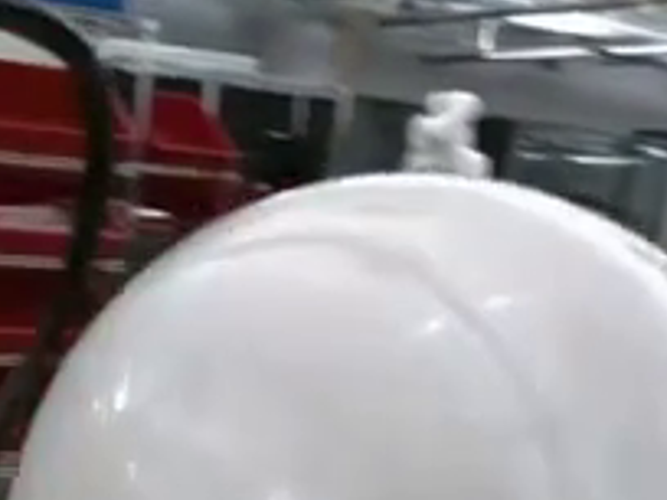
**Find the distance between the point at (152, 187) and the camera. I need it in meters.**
3.931

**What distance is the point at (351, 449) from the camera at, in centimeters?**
7.1

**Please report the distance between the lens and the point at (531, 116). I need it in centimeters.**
597.4

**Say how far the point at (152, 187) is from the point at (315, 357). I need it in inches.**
154.6

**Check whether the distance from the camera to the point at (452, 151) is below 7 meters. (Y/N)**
Y

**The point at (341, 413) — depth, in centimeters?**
7.1

